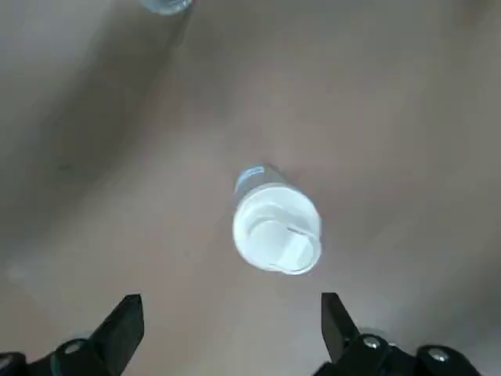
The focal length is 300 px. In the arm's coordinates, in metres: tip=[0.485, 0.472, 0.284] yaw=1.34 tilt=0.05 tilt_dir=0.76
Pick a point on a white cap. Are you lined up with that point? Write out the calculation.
White cap: at (275, 228)
Going straight down, the gripper lands at: (238, 200)
Gap right in the picture ≈ 0.025 m
Gap up in the picture ≈ 0.025 m (as if seen from straight overhead; perspective puts the point's pixel below the landing spot)
Picture right, in the arm's axes = (cos(yaw), sin(yaw)) = (cos(1.34), sin(1.34)) = (0.229, 0.973)
Picture up, in the arm's axes = (-sin(yaw), cos(yaw)) = (-0.973, 0.229)
Move = gap right × picture right + gap up × picture up = 0.025 × (0.229, 0.973) + 0.025 × (-0.973, 0.229) = (-0.019, 0.030) m
Target = tip + move = (0.485, 0.472) + (-0.019, 0.030) = (0.466, 0.502) m
Length of the move = √((-0.019)² + 0.030²) = 0.036 m
Lined up (within 0.02 m)? 0.036 ≥ 0.02, so no
